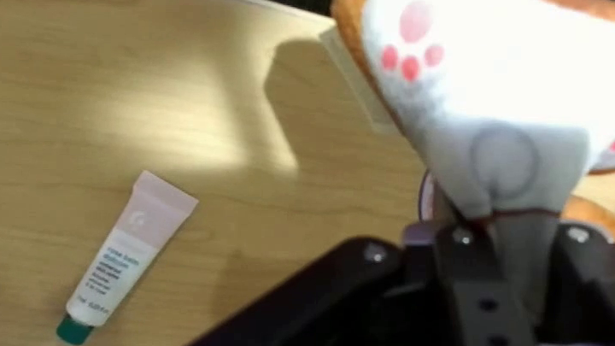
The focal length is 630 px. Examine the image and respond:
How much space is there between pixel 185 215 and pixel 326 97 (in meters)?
0.074

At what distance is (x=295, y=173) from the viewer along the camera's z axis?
0.875 ft

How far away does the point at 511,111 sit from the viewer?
0.133m

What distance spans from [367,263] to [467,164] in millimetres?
35

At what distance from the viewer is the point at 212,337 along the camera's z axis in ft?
0.326

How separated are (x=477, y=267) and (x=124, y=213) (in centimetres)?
17.1

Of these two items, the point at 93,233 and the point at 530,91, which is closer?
the point at 530,91

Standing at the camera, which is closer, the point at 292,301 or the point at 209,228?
the point at 292,301

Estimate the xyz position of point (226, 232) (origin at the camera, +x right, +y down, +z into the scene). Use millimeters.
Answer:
(-33, 25, 267)

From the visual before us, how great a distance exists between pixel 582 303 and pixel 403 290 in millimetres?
34

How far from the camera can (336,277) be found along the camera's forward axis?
0.113 meters

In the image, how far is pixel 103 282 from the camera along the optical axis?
0.250 meters

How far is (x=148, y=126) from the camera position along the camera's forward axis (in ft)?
0.812

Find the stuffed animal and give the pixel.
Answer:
[508,55]

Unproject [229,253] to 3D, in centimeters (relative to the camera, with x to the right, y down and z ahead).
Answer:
(-3.2, 3.4, 27.0)

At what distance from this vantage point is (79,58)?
0.772 ft

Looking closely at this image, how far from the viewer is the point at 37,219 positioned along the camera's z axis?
248 mm
